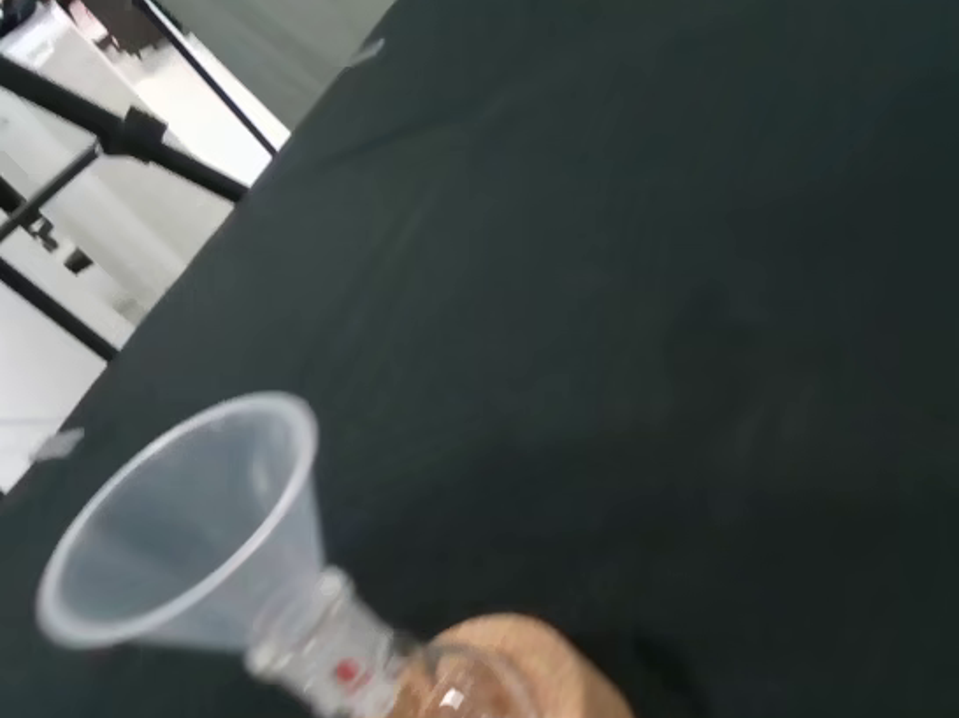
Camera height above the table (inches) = 8.9
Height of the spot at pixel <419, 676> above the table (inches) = 2.3
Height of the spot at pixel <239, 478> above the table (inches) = 4.7
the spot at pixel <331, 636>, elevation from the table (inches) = 3.5
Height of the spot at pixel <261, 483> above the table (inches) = 4.6
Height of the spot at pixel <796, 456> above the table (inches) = 0.0
